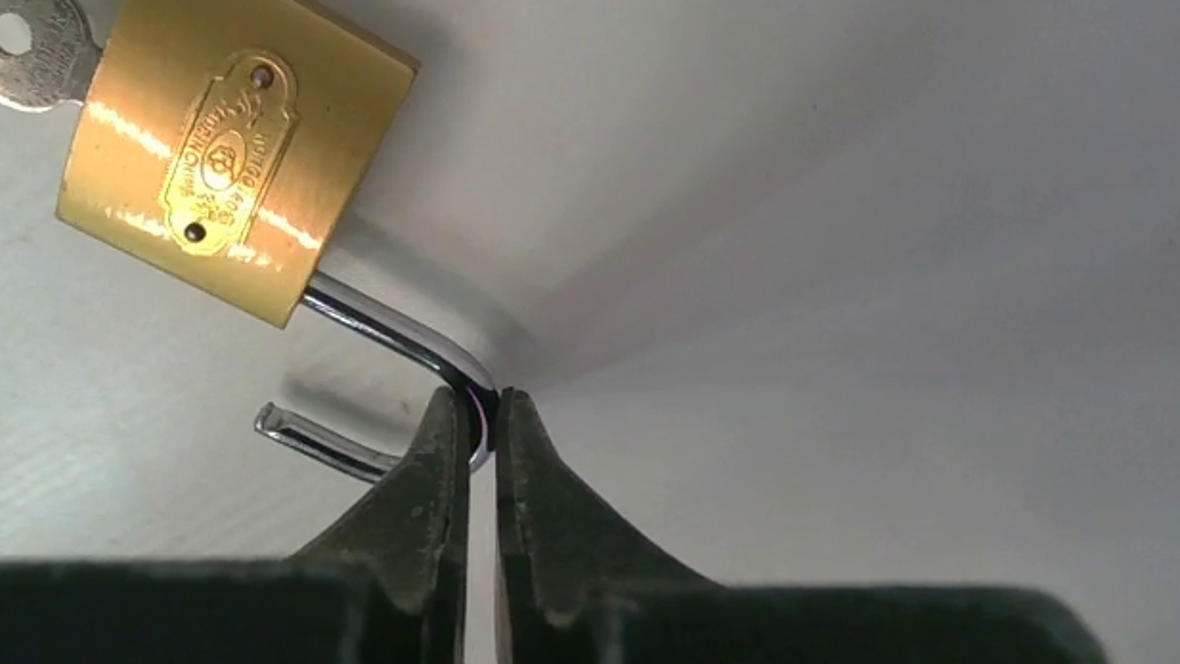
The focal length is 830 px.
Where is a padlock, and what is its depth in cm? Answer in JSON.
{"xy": [236, 90], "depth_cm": 11.1}
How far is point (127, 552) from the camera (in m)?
0.185
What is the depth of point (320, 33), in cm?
11.0
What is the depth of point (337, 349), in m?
0.155
